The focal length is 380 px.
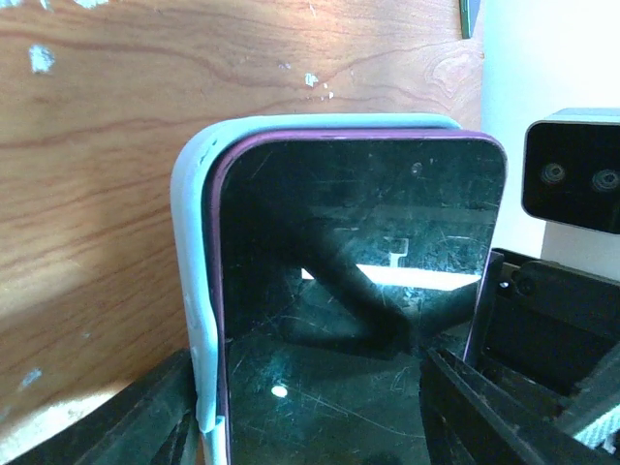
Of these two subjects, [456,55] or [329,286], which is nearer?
[329,286]

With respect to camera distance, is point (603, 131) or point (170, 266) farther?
point (603, 131)

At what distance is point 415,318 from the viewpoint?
3.77 inches

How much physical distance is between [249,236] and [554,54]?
609 mm

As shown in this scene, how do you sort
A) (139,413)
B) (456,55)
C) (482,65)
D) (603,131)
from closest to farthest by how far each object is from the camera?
1. (139,413)
2. (603,131)
3. (456,55)
4. (482,65)

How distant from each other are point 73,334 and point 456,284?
0.286 feet

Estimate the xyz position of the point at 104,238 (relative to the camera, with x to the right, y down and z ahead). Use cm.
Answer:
(-4.1, 0.1, 7.6)

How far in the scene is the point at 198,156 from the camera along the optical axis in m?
0.069

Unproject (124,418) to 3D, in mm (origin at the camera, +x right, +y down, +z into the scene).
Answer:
(-29, 30, 61)

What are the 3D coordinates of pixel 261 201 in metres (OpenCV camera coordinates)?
(-0.009, -0.006, 0.072)

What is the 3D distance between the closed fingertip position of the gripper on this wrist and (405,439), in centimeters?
4.0

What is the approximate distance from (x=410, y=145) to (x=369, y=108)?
0.392ft

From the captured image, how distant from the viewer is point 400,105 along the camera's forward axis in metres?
0.231

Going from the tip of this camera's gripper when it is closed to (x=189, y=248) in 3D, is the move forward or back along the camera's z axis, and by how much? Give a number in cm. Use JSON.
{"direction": "back", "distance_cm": 2.4}

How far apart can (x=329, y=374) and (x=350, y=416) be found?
17 mm

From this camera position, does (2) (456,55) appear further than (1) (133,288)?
Yes

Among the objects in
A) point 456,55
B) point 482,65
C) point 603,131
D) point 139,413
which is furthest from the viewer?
point 482,65

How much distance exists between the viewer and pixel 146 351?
8.7 centimetres

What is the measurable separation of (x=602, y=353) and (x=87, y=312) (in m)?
0.167

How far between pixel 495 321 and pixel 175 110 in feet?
0.505

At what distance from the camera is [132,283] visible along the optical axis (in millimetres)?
82

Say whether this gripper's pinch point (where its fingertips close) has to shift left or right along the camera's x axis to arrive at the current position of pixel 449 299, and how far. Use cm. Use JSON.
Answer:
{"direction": "right", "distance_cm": 3.5}

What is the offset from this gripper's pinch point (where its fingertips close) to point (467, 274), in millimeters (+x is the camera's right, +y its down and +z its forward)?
(40, -24, 2)

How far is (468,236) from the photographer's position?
93 millimetres

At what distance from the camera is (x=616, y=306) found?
135mm

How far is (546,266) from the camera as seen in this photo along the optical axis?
0.153 metres

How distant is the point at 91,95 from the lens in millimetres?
71
